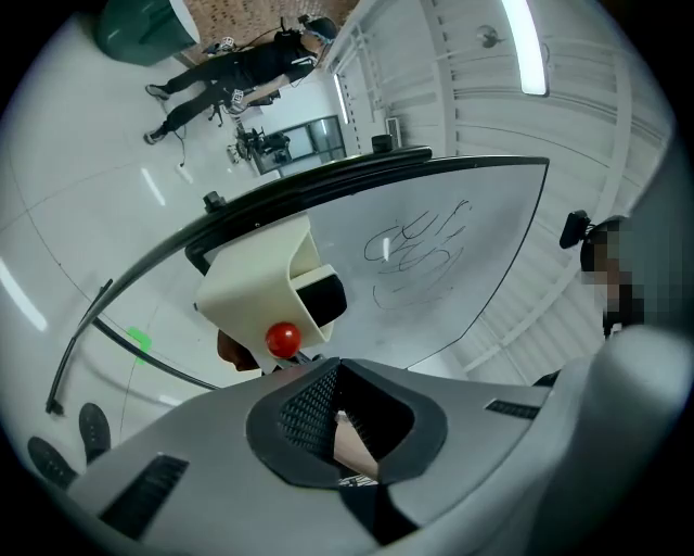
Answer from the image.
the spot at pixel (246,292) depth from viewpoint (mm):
105
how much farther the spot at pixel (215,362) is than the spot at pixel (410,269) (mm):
656
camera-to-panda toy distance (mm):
no panda toy in view
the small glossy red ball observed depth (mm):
119
